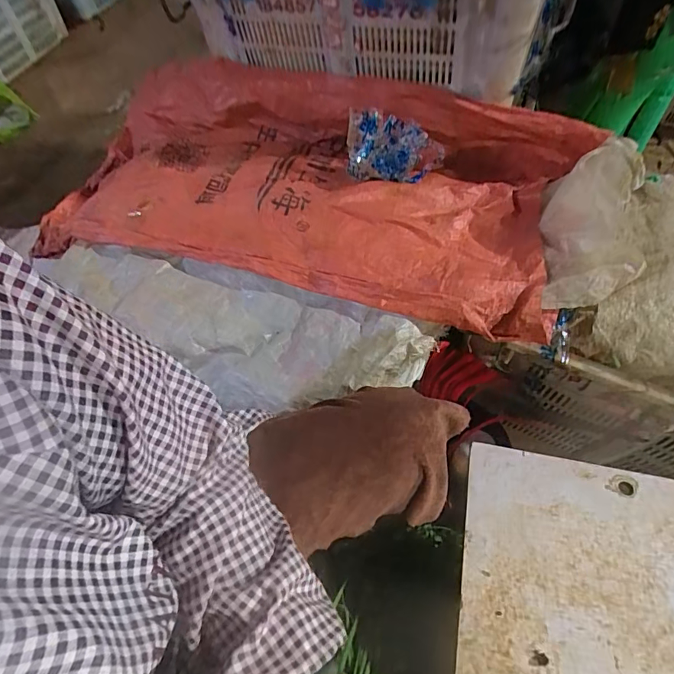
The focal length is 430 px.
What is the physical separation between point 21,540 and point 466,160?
2.847ft

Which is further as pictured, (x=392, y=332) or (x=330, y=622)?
(x=392, y=332)

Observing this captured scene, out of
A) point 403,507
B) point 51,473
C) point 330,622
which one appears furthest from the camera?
point 403,507

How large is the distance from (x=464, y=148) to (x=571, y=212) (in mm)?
234

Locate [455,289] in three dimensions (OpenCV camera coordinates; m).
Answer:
(0.174, -0.070, 0.629)

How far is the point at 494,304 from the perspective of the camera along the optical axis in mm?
630

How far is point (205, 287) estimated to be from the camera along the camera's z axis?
682 millimetres

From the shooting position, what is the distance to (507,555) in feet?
1.821

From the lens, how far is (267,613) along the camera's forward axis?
0.316 m

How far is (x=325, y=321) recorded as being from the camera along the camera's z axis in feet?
2.148

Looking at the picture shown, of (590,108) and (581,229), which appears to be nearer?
(581,229)

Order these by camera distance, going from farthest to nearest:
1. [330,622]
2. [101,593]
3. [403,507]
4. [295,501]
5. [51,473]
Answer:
[403,507], [295,501], [330,622], [101,593], [51,473]

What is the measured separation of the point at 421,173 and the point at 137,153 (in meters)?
0.583

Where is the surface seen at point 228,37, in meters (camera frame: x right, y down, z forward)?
(-0.181, -0.501, 0.720)

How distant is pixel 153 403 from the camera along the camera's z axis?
0.310 metres

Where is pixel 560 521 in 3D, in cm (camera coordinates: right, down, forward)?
(29.8, 24.6, 57.5)

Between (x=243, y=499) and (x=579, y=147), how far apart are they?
2.750ft

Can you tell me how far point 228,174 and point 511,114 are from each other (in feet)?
1.664

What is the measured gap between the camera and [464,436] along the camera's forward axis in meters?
0.773

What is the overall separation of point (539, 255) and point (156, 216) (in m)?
0.633

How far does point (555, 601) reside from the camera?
1.716 ft

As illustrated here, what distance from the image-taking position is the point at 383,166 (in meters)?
0.763
